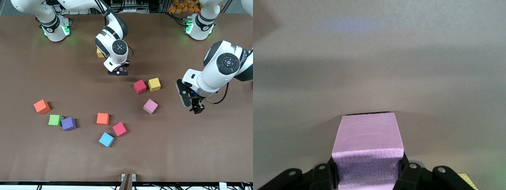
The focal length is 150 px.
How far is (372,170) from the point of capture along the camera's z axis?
0.124m

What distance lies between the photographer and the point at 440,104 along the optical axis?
7.51 inches

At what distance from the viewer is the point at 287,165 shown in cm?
20.0

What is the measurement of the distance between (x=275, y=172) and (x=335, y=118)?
0.380 ft

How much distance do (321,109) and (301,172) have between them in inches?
3.13

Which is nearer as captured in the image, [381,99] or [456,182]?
[456,182]

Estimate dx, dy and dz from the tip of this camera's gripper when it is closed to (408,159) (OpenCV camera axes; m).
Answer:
(0.052, 0.033, 0.055)

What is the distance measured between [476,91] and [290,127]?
0.756ft

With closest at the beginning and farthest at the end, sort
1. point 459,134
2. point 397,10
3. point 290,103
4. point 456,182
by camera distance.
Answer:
point 456,182 < point 397,10 < point 290,103 < point 459,134

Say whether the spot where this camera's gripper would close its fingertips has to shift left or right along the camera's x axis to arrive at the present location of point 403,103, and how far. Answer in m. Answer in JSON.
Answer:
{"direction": "right", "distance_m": 0.039}

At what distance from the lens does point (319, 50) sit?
0.502 feet

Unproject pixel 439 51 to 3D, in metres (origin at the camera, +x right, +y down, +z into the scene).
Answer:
(0.065, -0.048, 0.166)

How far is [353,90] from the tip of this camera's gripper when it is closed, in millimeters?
69

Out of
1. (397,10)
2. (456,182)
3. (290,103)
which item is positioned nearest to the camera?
(456,182)

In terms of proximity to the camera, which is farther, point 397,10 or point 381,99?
point 381,99

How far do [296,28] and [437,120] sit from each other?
0.189 m

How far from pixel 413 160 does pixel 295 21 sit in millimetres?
222

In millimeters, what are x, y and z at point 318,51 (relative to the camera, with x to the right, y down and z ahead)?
(-63, -45, 153)

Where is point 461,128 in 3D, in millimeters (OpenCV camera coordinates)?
(111, 45, 208)

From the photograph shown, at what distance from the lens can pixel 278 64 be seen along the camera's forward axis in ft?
0.503

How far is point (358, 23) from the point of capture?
0.148 meters

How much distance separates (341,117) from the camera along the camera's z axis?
18.3 centimetres

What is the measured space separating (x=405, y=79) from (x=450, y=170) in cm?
10.0

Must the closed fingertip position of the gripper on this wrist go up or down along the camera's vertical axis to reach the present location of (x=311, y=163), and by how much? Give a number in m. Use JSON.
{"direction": "down", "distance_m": 0.031}

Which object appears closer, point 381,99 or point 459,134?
point 381,99

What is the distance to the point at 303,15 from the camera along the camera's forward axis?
0.140 m

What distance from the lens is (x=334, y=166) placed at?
0.120m
